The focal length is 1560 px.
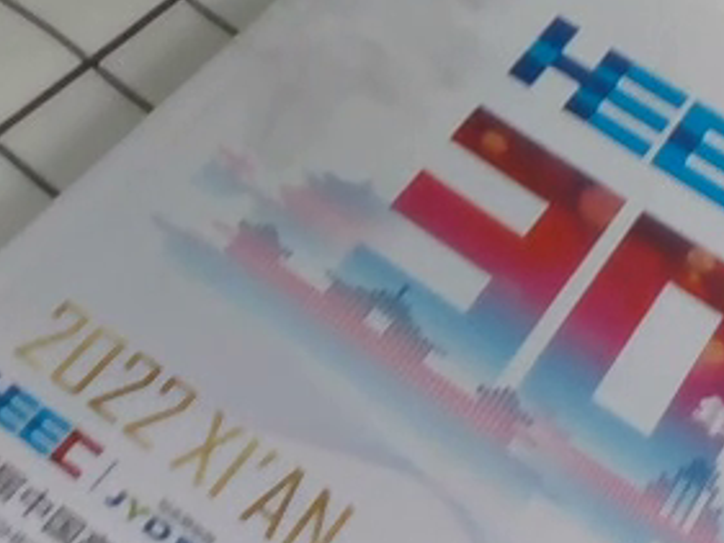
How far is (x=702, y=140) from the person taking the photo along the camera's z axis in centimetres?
44.2

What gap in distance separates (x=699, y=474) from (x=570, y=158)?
3.75 inches

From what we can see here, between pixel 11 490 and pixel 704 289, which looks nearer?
pixel 11 490

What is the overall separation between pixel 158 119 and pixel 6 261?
6.0 cm

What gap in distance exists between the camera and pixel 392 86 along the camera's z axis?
0.423 m

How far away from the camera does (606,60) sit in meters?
0.451

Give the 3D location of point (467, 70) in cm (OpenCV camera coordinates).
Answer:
(2.9, -5.6, 43.4)

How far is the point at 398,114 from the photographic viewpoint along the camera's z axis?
417mm

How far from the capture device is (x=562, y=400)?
0.377 meters

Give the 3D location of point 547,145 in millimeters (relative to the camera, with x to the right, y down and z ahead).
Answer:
(50, -34, 425)

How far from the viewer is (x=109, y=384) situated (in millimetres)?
344

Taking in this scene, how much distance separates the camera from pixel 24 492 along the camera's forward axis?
32.5 cm

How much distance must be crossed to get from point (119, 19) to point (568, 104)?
127 mm

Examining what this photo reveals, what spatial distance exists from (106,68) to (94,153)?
0.099 feet

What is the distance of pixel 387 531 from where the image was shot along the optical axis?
34.3 centimetres

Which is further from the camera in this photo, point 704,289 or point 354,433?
point 704,289

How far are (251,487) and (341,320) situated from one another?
52 millimetres

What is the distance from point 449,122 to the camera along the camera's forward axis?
420 mm

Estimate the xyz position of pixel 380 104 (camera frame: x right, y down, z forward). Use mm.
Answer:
(5, -45, 418)
